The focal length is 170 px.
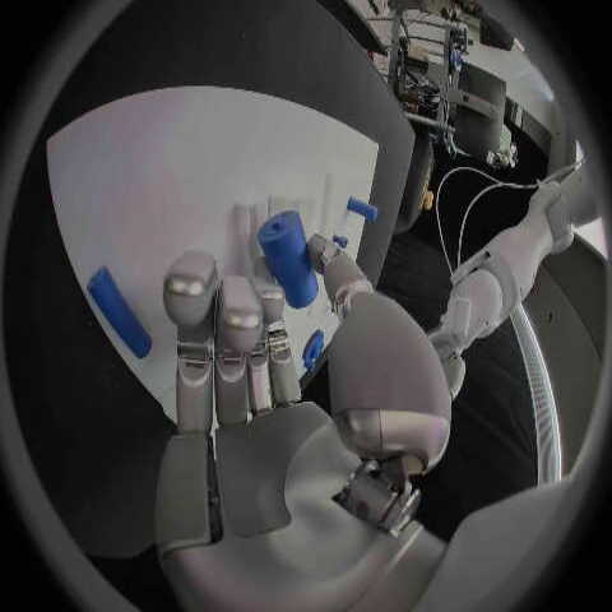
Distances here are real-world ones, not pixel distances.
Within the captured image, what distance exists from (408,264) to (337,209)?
182.2cm

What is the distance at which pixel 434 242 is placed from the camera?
7.320 feet

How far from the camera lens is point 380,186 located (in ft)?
1.051

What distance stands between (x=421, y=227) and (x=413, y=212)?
1.696 m

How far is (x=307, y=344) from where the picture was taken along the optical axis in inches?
12.75

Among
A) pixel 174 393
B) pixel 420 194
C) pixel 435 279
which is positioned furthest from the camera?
pixel 435 279

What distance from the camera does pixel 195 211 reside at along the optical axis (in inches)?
3.69

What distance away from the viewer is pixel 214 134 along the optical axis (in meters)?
0.080

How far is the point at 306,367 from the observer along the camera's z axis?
0.355m

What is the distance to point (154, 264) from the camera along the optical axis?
0.085m

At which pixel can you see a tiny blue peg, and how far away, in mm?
(362, 208), 209 mm

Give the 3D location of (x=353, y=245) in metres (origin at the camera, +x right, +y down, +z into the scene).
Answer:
(0.102, -0.093, 0.316)

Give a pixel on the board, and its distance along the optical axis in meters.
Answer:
(167, 167), 0.068 meters

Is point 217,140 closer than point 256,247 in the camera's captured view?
Yes

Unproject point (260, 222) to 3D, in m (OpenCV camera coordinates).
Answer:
(-0.035, -0.056, 0.137)

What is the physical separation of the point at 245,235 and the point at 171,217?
6.0 centimetres

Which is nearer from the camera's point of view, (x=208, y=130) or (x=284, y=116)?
(x=208, y=130)

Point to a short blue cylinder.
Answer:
[287,259]

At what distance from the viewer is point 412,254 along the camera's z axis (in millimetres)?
1808

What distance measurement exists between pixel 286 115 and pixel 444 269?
98.39 inches
